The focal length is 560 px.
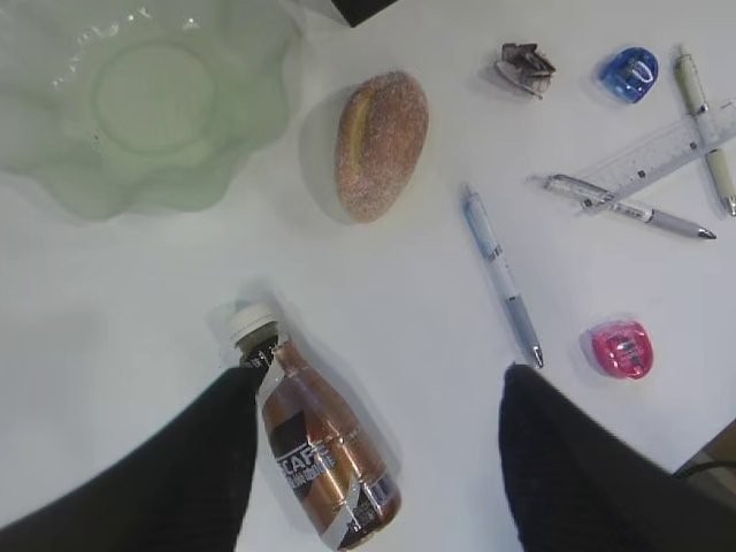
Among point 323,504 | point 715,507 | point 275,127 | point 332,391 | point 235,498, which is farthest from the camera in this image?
point 275,127

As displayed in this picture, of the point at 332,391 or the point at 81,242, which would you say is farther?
the point at 81,242

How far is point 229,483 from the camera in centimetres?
9.9

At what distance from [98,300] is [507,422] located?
37.1 centimetres

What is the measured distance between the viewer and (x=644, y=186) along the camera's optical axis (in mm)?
446

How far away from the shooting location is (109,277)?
16.36 inches

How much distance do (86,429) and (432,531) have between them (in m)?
0.25

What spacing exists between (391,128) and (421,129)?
0.02m

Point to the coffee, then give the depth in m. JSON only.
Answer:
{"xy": [323, 454], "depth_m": 0.350}

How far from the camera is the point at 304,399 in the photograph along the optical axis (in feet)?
1.19

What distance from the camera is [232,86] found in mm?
444

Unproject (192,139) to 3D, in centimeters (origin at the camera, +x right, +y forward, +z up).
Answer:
(-13.5, 43.6, 9.0)

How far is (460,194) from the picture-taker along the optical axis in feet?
1.45

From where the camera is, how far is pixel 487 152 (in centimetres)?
45.0

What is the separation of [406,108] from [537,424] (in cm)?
31.8

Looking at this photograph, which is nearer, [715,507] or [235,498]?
[715,507]

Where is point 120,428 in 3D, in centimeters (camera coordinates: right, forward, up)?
(-17.3, 39.9, -12.0)

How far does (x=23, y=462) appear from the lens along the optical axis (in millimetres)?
392
